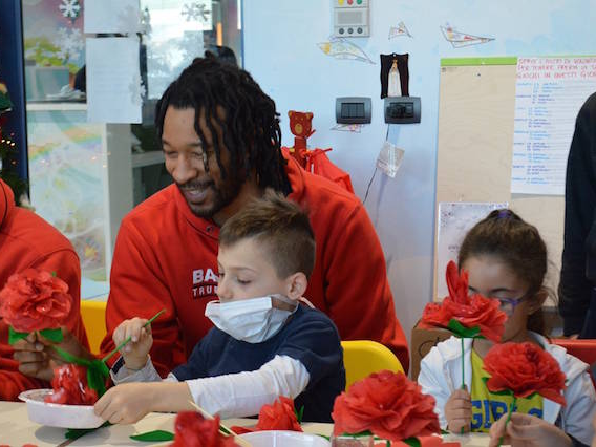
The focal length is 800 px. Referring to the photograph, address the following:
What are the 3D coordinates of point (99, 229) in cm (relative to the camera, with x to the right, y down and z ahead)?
(-102, 3, 411)

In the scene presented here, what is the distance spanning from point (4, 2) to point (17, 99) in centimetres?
47

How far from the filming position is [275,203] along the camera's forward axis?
1.71m

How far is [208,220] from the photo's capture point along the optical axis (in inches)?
75.9

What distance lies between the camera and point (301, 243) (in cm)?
167

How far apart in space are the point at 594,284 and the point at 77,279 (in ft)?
3.97

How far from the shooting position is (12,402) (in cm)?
146

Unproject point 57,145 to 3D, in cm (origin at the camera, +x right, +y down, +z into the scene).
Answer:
(-123, -40, 408)

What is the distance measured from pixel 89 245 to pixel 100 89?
31.4 inches

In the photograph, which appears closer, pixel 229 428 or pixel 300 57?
pixel 229 428

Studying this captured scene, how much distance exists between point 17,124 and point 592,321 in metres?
3.07

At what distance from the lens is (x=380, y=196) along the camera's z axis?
3.55m

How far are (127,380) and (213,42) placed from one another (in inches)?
100.0

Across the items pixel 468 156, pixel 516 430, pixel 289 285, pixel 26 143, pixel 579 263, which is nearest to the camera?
pixel 516 430

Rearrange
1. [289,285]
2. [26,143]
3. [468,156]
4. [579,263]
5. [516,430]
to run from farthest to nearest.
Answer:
[26,143] > [468,156] > [579,263] > [289,285] > [516,430]

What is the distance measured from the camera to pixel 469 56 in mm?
3367

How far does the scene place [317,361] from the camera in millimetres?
1472

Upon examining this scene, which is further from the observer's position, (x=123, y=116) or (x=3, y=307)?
(x=123, y=116)

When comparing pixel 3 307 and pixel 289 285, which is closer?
pixel 3 307

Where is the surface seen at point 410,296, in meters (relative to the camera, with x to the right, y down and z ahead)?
(0.51, 0.33, 3.58)

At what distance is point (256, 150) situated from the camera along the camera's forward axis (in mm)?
1947

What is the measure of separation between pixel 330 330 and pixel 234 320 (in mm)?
187

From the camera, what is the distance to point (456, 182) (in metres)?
3.44
